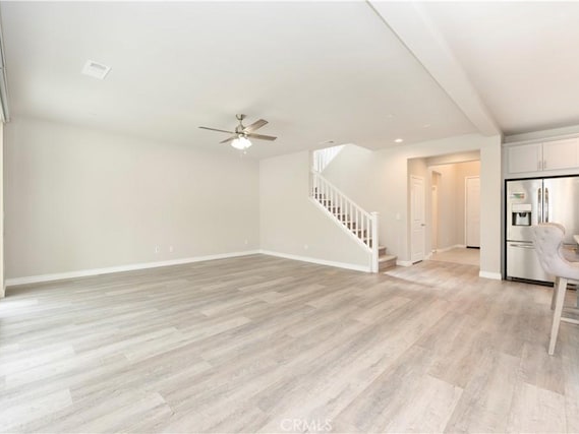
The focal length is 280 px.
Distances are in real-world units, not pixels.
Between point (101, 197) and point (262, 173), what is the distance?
4162mm

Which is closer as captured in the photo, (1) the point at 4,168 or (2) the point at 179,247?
(1) the point at 4,168

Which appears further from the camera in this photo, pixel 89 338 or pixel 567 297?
pixel 567 297

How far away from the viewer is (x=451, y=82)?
10.4ft

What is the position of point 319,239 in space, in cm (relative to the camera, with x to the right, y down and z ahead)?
(69, 54, 677)

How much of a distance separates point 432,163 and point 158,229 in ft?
22.1

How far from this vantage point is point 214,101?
382cm

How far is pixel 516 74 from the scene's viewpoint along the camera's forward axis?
10.6ft

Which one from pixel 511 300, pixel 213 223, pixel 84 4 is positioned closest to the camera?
pixel 84 4

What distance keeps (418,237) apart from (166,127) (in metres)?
6.08

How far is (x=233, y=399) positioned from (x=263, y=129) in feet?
14.4

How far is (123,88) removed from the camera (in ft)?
11.2

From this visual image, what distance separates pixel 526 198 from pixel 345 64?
4.36 metres

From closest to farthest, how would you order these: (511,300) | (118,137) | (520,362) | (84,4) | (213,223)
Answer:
(84,4), (520,362), (511,300), (118,137), (213,223)

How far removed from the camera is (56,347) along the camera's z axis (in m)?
2.47

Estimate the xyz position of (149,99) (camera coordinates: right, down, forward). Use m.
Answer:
(-1.91, -1.60, 3.72)

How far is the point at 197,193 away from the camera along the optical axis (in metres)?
6.76

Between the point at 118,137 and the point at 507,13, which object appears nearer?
the point at 507,13

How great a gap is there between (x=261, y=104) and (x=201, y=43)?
58.3 inches

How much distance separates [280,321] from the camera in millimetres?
3152

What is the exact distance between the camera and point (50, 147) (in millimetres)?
4731

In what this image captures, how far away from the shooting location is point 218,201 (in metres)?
7.20

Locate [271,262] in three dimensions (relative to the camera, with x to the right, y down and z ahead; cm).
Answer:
(-46, 110, 671)
